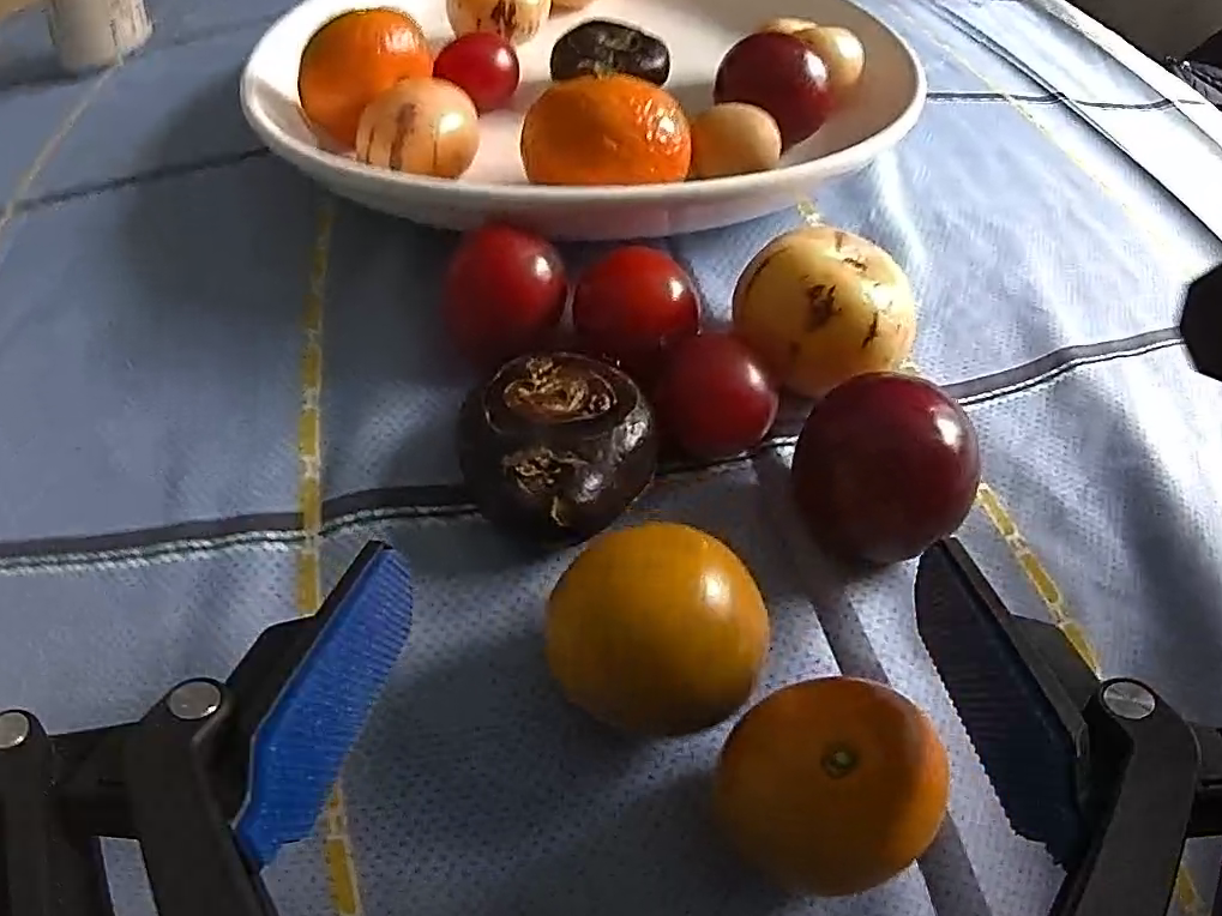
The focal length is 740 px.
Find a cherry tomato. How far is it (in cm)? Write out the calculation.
Location: (505, 289)
Edge pixels: (445, 320), (559, 259)
Span in pixels = √((559 - 445)² + (320 - 259)²) = 129 px
True span ≈ 3.1 cm
Distance from the camera = focal length × true span / span in pixels = 740 × 3.1 / 129 = 17.8 cm
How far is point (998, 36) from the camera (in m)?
0.404
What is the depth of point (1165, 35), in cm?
125.8
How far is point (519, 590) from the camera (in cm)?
14.3
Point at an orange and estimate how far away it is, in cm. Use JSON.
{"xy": [831, 776], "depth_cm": 8.9}
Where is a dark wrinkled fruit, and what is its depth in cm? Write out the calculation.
Location: (558, 441)
Edge pixels: (485, 514), (625, 374)
Span in pixels = √((625 - 485)² + (514 - 374)²) = 198 px
True span ≈ 4.2 cm
Distance from the camera = focal length × true span / span in pixels = 740 × 4.2 / 198 = 15.7 cm
